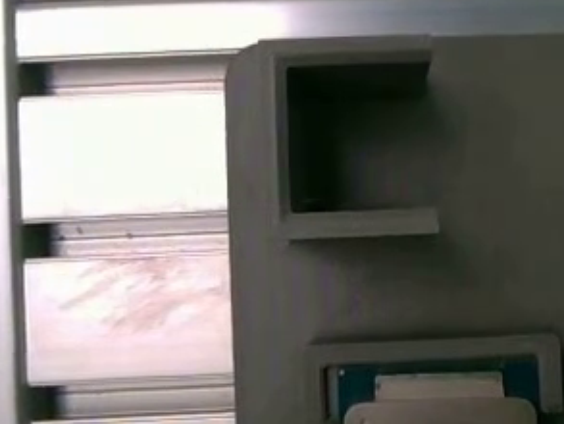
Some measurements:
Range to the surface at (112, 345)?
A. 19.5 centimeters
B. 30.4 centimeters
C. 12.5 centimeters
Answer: A
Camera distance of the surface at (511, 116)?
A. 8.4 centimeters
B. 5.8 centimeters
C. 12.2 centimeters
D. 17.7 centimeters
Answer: D
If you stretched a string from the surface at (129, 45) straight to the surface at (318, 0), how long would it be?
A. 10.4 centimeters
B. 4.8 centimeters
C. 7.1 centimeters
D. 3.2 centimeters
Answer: B
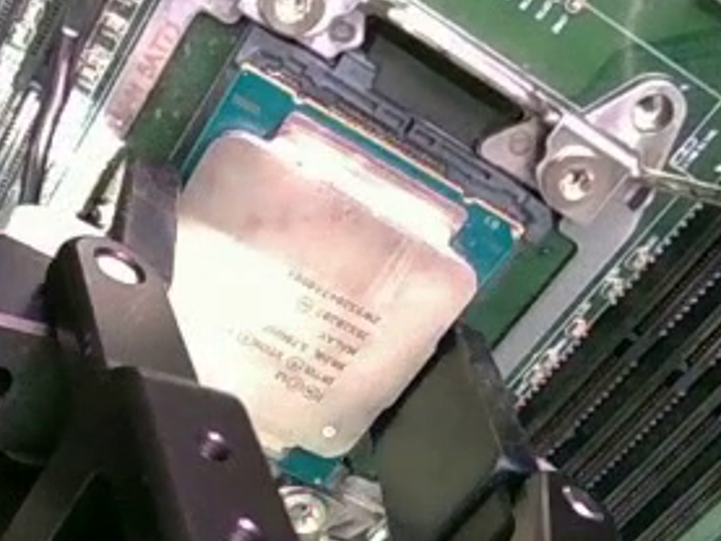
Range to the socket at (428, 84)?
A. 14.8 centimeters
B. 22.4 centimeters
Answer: A
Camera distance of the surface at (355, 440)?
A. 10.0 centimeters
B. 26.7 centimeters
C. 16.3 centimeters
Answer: C
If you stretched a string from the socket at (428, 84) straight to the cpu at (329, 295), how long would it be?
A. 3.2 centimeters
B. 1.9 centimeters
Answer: A
